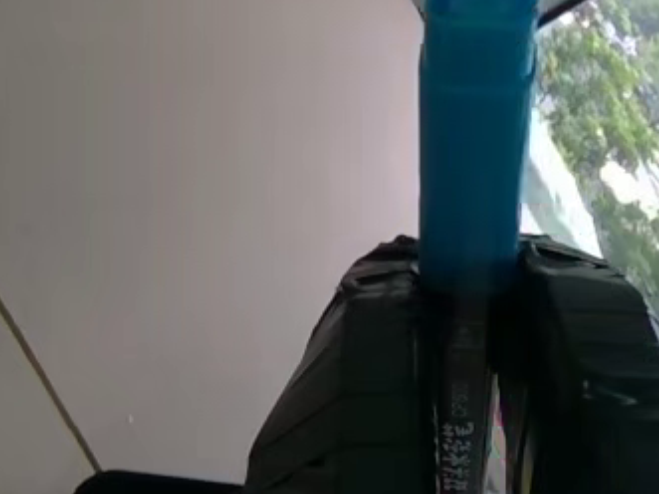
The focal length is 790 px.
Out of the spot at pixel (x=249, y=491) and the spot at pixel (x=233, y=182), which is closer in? The spot at pixel (x=249, y=491), by the look of it.
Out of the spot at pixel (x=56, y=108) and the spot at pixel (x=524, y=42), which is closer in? The spot at pixel (x=524, y=42), by the look of it.
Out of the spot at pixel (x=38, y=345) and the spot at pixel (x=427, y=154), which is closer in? The spot at pixel (x=427, y=154), by the look of it.
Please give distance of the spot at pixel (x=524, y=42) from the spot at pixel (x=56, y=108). It's about 8.2 in.
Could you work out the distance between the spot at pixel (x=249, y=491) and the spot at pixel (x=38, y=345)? I'd say 6.4 in.
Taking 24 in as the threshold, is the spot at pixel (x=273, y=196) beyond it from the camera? no
